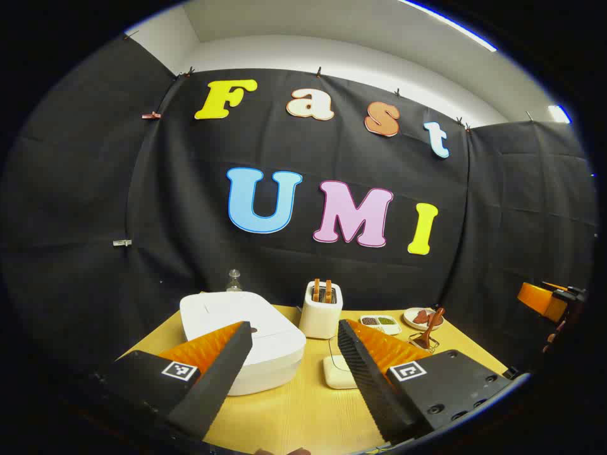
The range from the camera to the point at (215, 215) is 0.817 m.
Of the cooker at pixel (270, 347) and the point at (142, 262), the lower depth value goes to the cooker at pixel (270, 347).
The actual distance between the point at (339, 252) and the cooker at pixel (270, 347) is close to 0.585 m.
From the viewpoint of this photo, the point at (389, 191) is 0.815 m away.
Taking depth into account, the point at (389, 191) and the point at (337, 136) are 0.356 m apart.
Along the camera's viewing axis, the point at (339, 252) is 0.823 m out.
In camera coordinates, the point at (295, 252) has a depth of 0.830 m.
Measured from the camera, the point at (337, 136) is 0.816 m away.
